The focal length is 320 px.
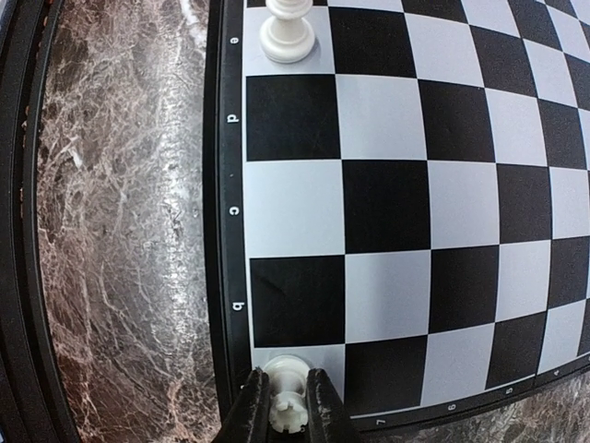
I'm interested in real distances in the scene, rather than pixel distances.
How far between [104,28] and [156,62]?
1.66 inches

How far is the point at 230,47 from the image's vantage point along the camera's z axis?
0.10 meters

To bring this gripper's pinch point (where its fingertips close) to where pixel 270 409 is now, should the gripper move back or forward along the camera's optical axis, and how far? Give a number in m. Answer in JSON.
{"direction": "back", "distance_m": 0.022}

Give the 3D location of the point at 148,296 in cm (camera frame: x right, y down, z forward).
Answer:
(-5.6, 3.0, 11.8)

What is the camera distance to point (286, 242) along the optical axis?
4.04 inches

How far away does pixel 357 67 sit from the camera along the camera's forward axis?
10.3 centimetres

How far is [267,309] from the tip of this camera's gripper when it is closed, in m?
0.03

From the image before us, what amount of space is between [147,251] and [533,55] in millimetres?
196

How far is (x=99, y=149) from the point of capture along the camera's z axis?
119mm

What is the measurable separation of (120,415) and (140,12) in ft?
0.64

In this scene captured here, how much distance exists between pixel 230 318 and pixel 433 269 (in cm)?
7.3

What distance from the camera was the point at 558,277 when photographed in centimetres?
10.3

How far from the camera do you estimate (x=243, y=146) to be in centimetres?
10.2

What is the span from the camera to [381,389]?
0.338ft

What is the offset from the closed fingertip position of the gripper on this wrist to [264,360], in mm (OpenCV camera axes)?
(-8, -4, 9)

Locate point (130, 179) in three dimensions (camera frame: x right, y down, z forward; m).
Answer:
(-0.064, -0.017, 0.119)

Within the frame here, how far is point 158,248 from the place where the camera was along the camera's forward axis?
11.9 cm

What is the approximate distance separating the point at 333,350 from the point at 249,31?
11.9cm

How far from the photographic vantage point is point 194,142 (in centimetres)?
11.9

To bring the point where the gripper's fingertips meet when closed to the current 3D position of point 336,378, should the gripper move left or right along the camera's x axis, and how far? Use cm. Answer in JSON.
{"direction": "right", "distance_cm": 1.7}

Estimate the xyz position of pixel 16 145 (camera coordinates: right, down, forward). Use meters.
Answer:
(-0.140, -0.040, 0.119)

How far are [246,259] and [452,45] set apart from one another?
4.59 inches
